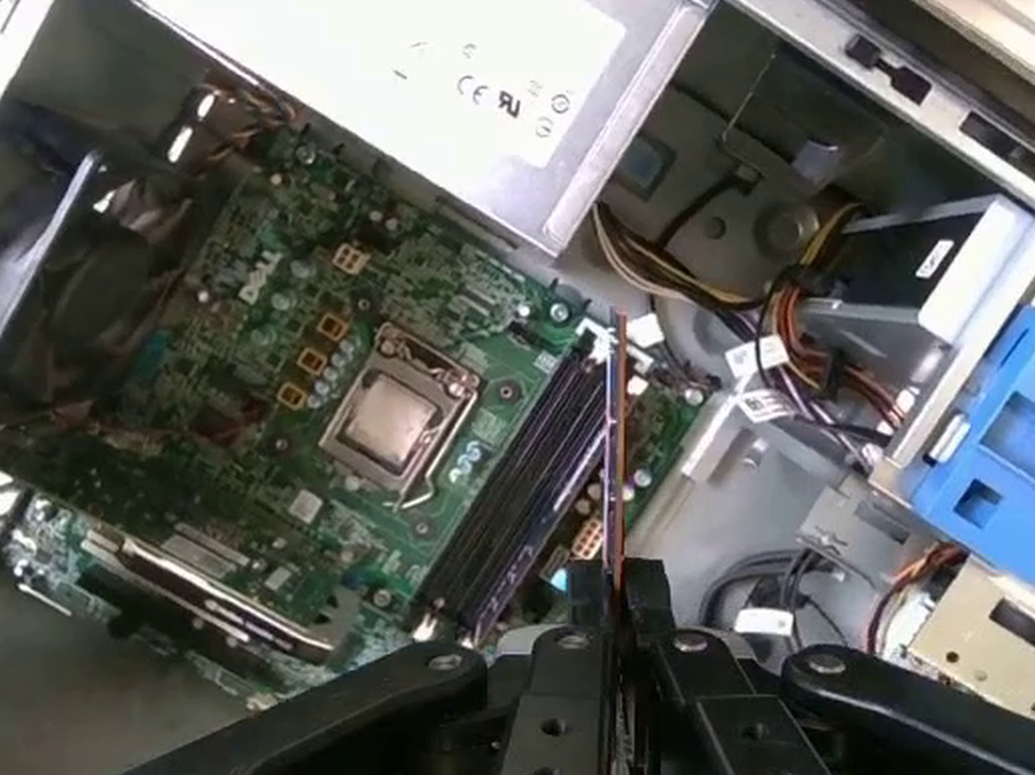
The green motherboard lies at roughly 35.9cm from the camera.
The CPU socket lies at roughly 36.0cm from the camera.
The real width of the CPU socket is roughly 5.0cm.
